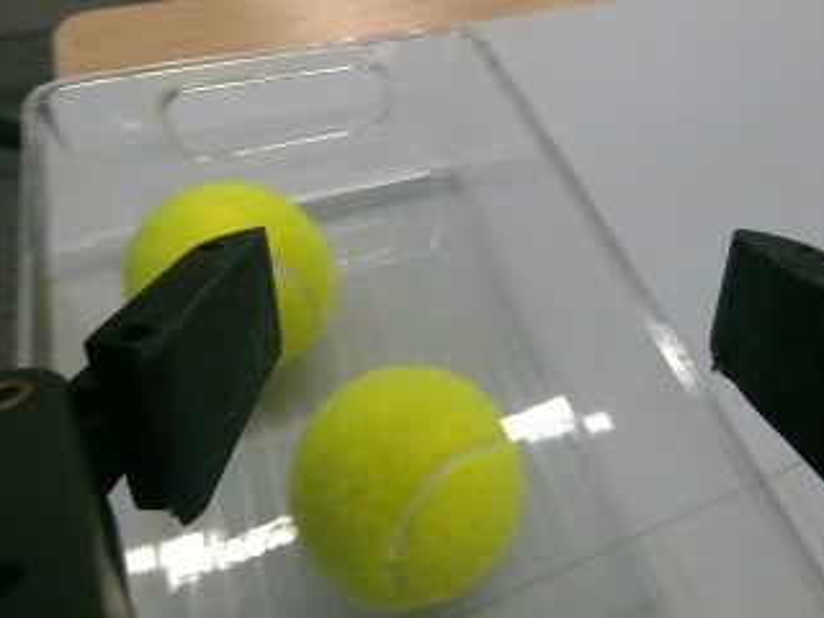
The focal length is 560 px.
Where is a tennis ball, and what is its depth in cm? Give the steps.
Position in the image: (405, 467)
Edges: (324, 404), (488, 568)
Size in pixels = √((488 - 324)² + (568 - 404)²) = 232 px
Physical size ≈ 6.1 cm
Distance = focal length × physical size / size in pixels = 560 × 6.1 / 232 = 14.7 cm
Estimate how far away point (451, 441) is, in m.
0.14
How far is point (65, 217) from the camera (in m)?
0.22
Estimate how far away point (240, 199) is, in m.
0.18
